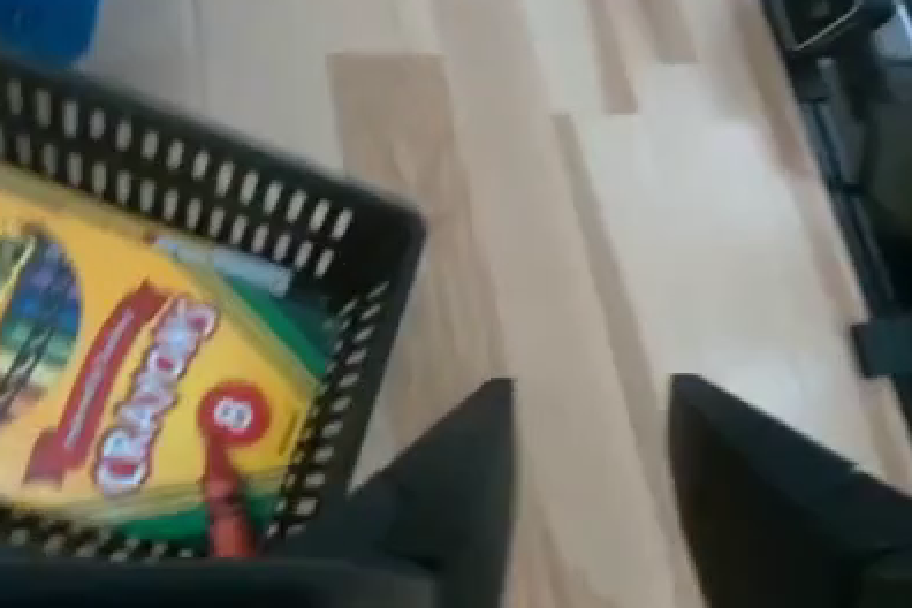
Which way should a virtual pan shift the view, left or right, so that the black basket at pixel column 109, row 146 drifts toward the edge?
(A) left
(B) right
B
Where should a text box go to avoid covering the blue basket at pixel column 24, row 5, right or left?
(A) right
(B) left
A
